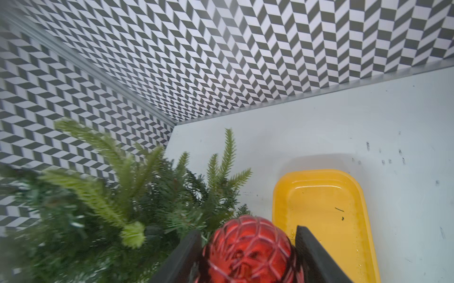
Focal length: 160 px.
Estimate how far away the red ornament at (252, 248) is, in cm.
7.7
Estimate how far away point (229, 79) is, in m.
0.501
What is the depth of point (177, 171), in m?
0.213
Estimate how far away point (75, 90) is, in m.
0.570
